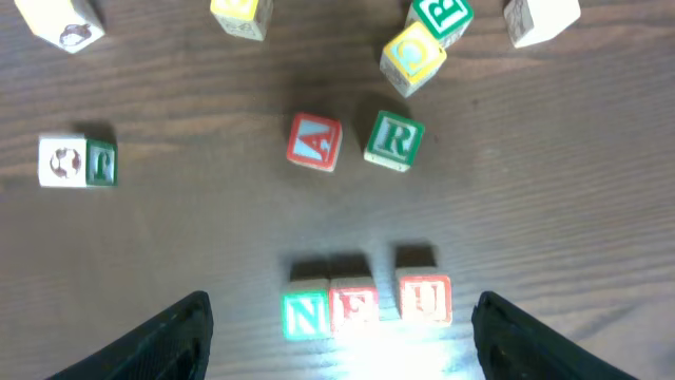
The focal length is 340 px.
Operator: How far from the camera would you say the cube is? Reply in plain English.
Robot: Estimated at 21.5 cm.
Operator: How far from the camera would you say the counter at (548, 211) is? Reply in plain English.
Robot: Estimated at 23.9 cm.
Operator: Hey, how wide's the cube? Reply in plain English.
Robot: Somewhere near 3.1 cm.
